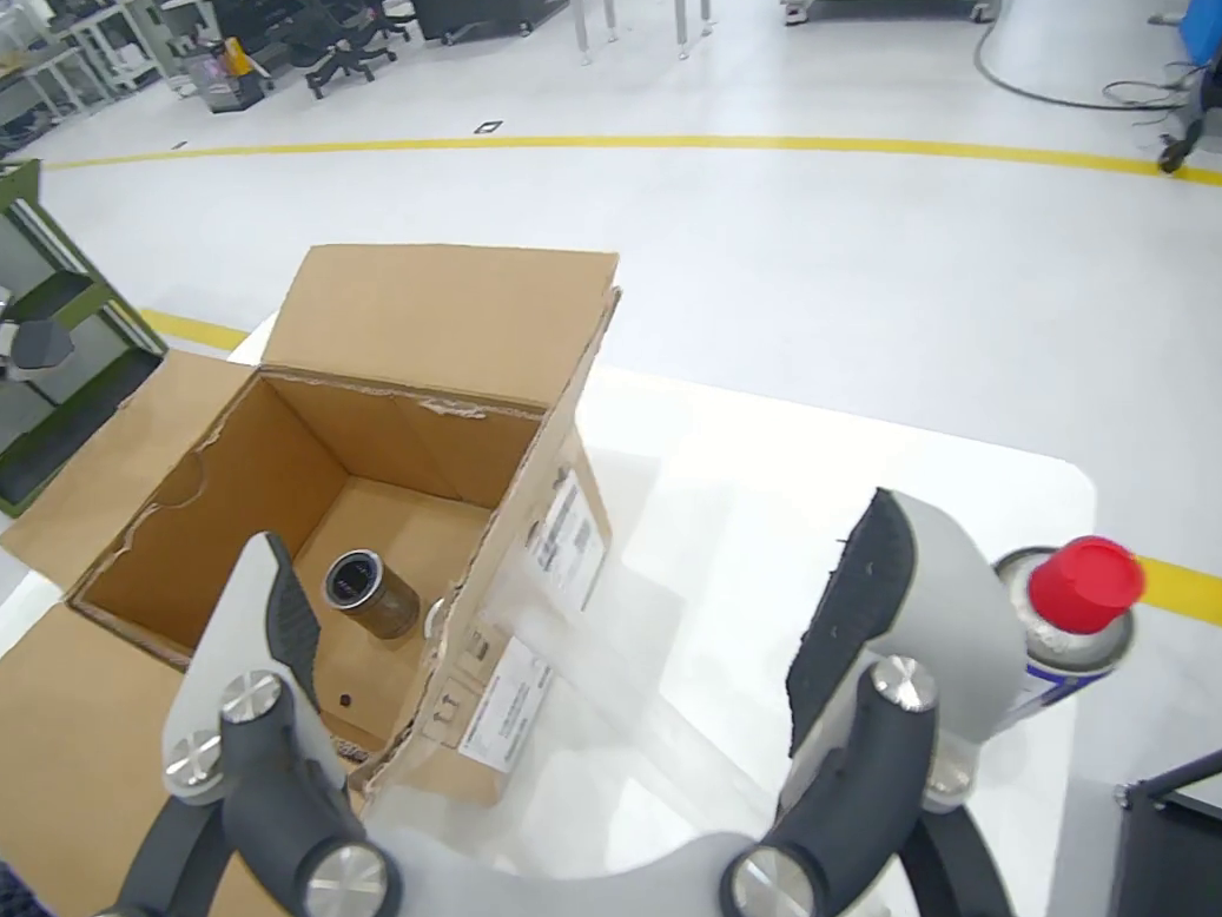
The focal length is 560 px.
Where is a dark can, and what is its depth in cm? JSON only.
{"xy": [375, 595], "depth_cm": 42.6}
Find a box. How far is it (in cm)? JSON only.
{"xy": [437, 318], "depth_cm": 41.5}
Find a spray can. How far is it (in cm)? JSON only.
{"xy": [1076, 611], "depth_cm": 21.5}
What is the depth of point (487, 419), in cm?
39.5
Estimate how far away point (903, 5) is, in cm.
270.1
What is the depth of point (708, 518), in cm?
48.3
